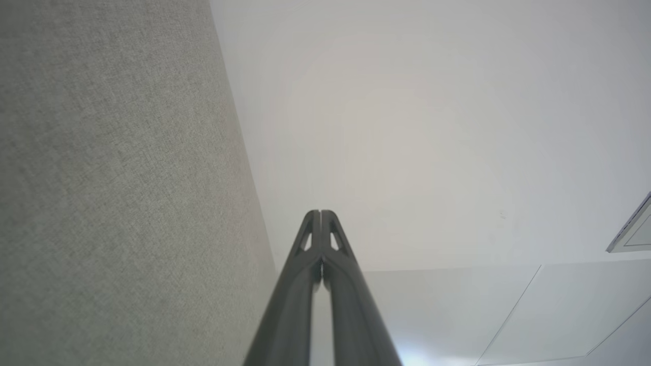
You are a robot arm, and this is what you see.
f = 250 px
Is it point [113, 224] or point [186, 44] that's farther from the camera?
point [186, 44]

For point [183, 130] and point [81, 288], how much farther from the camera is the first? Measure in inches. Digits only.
3.6

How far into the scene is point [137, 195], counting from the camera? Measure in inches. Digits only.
6.6

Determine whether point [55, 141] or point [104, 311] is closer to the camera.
point [55, 141]

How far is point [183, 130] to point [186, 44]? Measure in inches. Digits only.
3.4

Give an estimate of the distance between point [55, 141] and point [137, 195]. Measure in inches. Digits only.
2.3

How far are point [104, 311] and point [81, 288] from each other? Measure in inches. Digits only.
0.9

